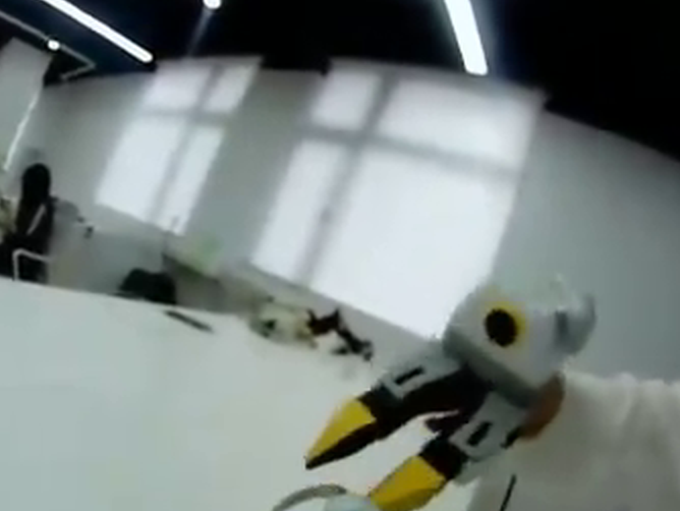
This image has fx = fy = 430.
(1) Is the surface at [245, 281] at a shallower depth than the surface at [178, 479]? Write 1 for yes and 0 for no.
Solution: 0
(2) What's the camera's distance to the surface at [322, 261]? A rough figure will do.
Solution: 2.7 meters
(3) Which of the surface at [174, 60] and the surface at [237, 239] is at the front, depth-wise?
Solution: the surface at [237, 239]
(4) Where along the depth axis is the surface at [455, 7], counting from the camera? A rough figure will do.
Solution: 1.9 meters
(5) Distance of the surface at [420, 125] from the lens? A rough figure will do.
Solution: 2.7 meters
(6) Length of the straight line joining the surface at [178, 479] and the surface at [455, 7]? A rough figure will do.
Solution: 2.3 meters
